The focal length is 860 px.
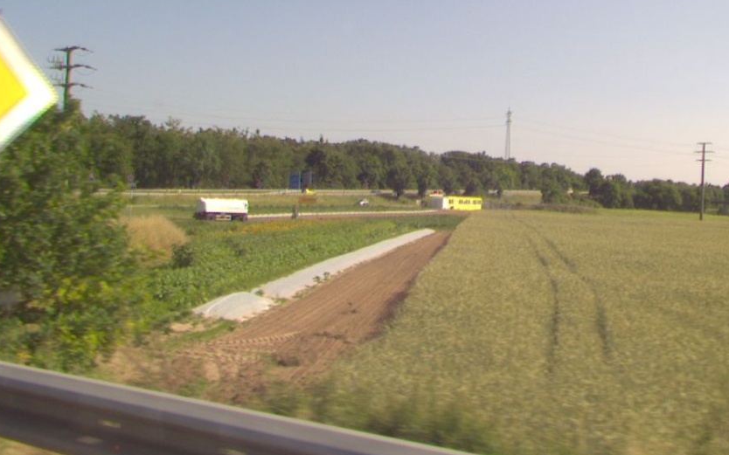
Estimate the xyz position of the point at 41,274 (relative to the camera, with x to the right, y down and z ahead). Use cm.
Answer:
(-479, 66, 1340)

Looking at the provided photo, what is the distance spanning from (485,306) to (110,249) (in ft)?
52.0

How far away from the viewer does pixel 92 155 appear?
13.3 m

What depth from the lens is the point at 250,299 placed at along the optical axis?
32.7m

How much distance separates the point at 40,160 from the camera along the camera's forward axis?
1260 cm

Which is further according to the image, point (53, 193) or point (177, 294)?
point (177, 294)

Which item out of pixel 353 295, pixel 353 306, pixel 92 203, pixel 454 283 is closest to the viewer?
pixel 92 203

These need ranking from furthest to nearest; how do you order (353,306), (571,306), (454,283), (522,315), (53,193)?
(353,306) > (454,283) > (571,306) > (522,315) > (53,193)

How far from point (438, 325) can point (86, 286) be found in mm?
12703

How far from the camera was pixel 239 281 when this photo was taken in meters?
38.4

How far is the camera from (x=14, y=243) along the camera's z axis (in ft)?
39.4

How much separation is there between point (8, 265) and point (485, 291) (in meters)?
19.5

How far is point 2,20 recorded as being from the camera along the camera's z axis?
5.22m

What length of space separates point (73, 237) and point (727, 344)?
1601cm

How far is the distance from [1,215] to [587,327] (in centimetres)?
1666

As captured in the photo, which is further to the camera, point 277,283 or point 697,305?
point 277,283

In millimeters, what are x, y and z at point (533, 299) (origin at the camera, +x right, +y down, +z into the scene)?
(5594, 2290, 28102)

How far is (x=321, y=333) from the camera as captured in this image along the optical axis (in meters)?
28.0

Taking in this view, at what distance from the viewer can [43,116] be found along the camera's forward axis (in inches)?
221

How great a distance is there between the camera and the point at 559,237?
67.7 m

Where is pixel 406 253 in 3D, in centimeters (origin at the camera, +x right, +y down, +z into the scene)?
(312, 176, 6175)

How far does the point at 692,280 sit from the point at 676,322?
44.7 feet

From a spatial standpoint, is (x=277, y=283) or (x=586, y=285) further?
(x=277, y=283)
